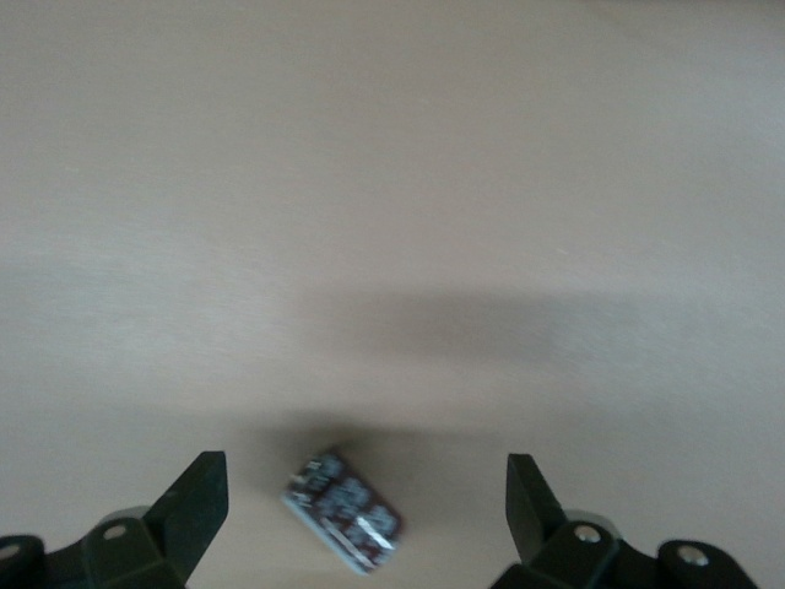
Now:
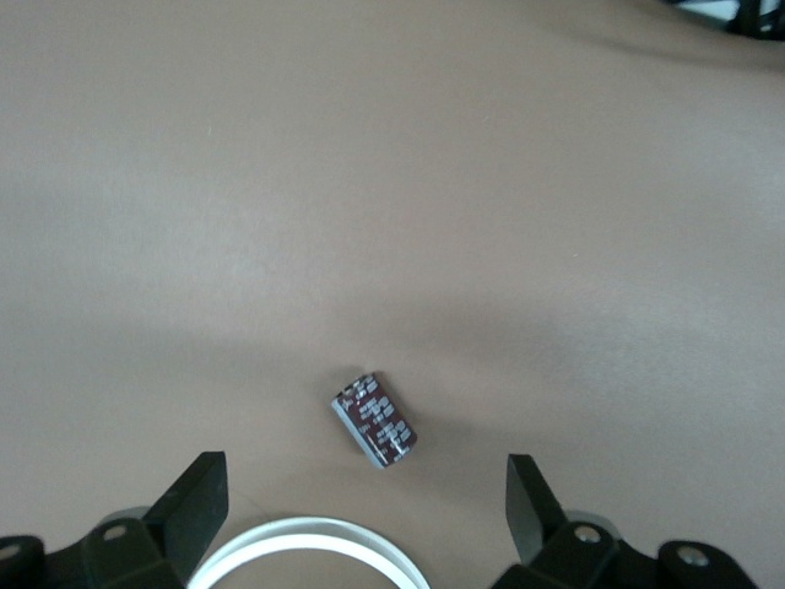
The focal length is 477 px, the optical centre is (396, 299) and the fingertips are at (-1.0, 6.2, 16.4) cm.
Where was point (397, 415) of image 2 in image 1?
[375, 499]
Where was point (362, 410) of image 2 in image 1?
[326, 504]
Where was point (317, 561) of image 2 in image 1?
out of view
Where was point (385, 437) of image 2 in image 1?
[362, 533]
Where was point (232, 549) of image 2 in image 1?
out of view
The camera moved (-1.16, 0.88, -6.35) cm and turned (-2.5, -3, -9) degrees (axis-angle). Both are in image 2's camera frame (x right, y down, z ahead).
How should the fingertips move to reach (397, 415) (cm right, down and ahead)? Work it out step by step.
Same point in image 1: (375, 499)
Lens distortion: small
Without the rotation = (375, 499) rotated by (2.5, 3, 9) degrees = (371, 471)
Disparity in y = 471 - 415 = 56 px
Pixels from centre = 471 - 299 = 172 px
Depth = (focal length * move down - pixels from centre * move ahead) / disparity = (477 * 0.88 - 172 * (-6.35)) / 56 = (419.76 - (-1092.2)) / 56 = 1511.96 / 56 = 27.0 cm
Right of the camera = (x - centre x) * depth / focal length = (397 - 396) * 27.0 / 477 = 0.1 cm
Down from the camera = (y - centre y) * depth / focal length = (415 - 299) * 27.0 / 477 = 6.6 cm
Offset = (right, down, depth) - fingertips = (0.1, 6.6, 27.0) - (-1.0, 6.2, 16.4) = (1.1, 0.4, 10.6) cm
If I closed now, would that point be between the fingertips? no
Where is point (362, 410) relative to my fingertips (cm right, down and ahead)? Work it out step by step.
Same point in image 1: (326, 504)
Lens distortion: small
Without the rotation = (326, 504) rotated by (2.5, 3, 9) degrees = (323, 467)
Disparity in y = 467 - 410 = 57 px
Pixels from centre = 467 - 299 = 168 px
Depth = (focal length * move down - pixels from centre * move ahead) / disparity = (477 * 0.88 - 168 * (-6.35)) / 57 = (419.76 - (-1066.8)) / 57 = 1486.56 / 57 = 26.1 cm
Right of the camera = (x - centre x) * depth / focal length = (362 - 396) * 26.1 / 477 = -1.9 cm
Down from the camera = (y - centre y) * depth / focal length = (410 - 299) * 26.1 / 477 = 6.1 cm
Offset = (right, down, depth) - fingertips = (-1.9, 6.1, 26.1) - (-1.0, 6.2, 16.4) = (-0.9, -0.1, 9.7) cm
If I closed now, would that point be between the fingertips? no
